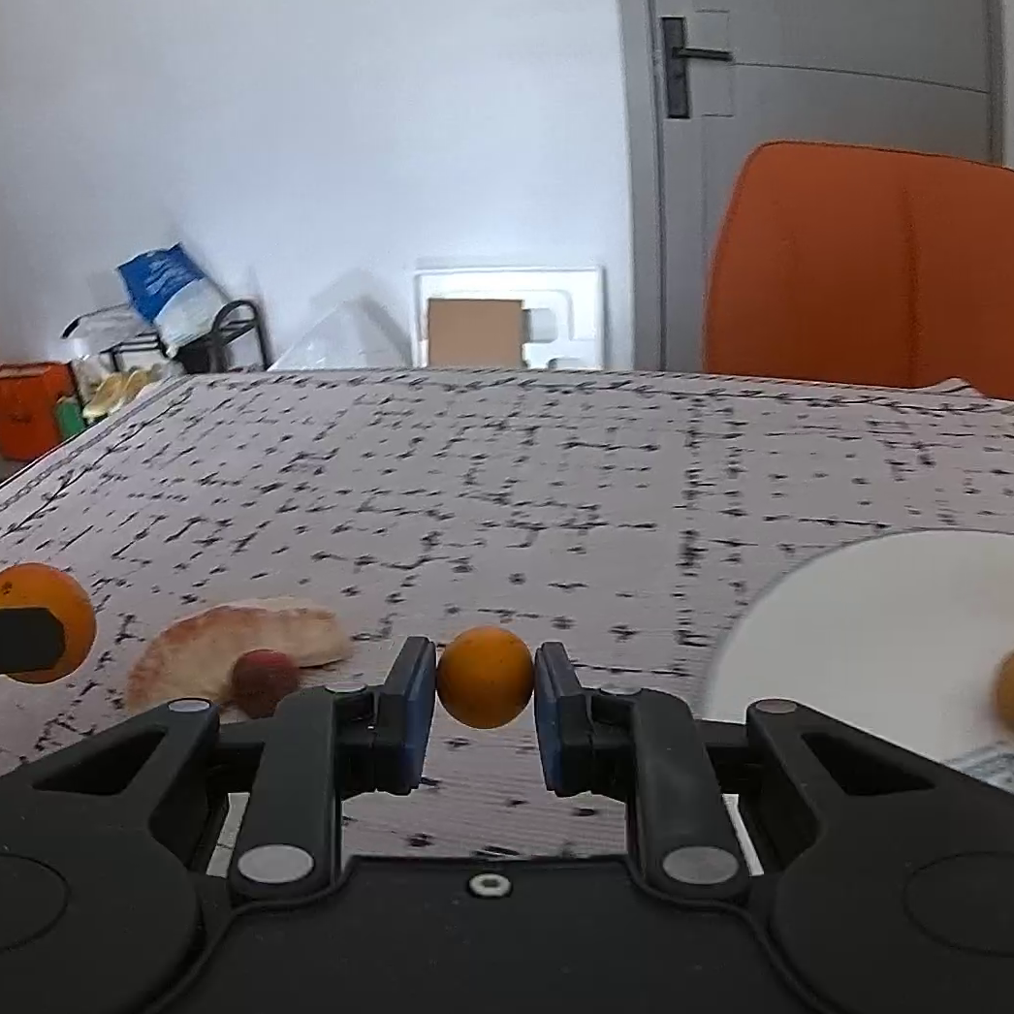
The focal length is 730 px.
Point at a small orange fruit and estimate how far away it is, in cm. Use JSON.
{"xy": [485, 678], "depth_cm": 12.5}
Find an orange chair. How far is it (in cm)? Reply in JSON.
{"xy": [906, 280], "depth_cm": 63.2}
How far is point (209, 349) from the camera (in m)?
1.855
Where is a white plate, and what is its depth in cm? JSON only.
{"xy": [906, 610], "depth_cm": 21.6}
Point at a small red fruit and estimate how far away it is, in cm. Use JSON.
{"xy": [264, 680], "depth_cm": 22.7}
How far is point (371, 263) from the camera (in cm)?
177.3
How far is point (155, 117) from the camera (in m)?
1.696
